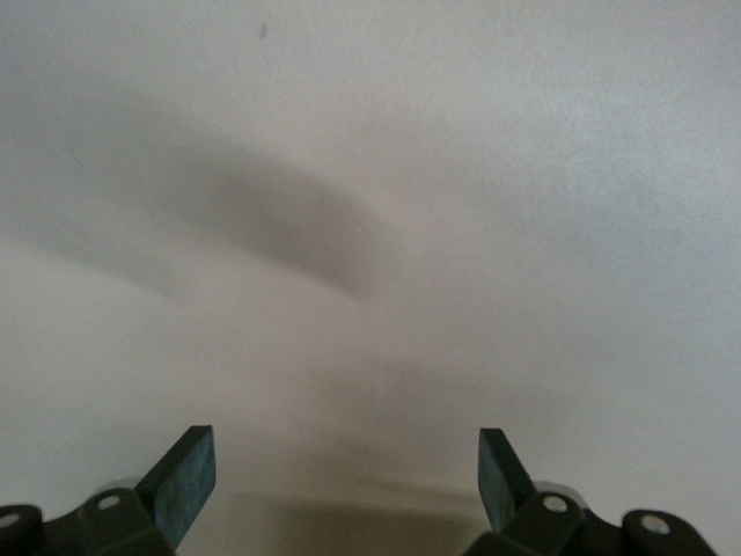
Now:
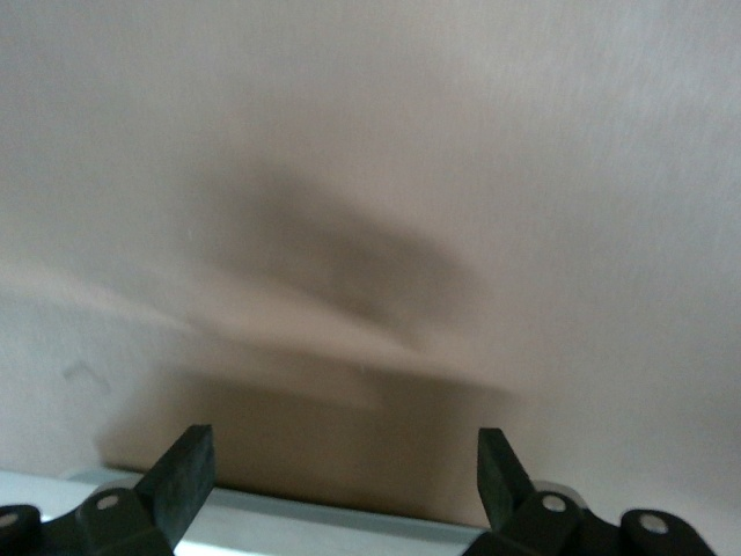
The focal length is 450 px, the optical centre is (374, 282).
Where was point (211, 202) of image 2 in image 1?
[314, 498]
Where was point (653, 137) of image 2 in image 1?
[548, 471]
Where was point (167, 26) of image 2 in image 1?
[307, 434]
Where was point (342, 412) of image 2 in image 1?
out of view
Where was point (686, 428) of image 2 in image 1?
out of view
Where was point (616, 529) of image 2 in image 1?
on the gripper
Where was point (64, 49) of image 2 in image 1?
[246, 441]
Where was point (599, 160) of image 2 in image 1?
hidden
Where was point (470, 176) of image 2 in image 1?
[460, 486]
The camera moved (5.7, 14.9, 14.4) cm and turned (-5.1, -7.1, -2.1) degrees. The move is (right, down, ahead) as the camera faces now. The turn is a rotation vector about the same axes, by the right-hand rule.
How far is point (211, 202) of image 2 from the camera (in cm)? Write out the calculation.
Same point in image 1: (314, 498)
Lens distortion: small
Without the rotation = (314, 498) rotated by (5.1, 7.1, 2.1) degrees = (365, 448)
Parallax in y = 448 − 202 = 246 px
Pixels from centre = 448 − 282 = 166 px
Depth = (focal length × move down − pixels from centre × move ahead) / parallax = (450 × 14.9 − 166 × 14.4) / 246 = (6705 − 2390.4) / 246 = 4314.6 / 246 = 17.5 cm
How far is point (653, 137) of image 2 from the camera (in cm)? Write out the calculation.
Same point in image 1: (548, 471)
Lens distortion: small
Without the rotation = (548, 471) rotated by (5.1, 7.1, 2.1) degrees = (602, 442)
Parallax in y = 442 − 137 = 305 px
Pixels from centre = 442 − 282 = 160 px
Depth = (focal length × move down − pixels from centre × move ahead) / parallax = (450 × 14.9 − 160 × 14.4) / 305 = (6705 − 2304) / 305 = 4401 / 305 = 14.4 cm
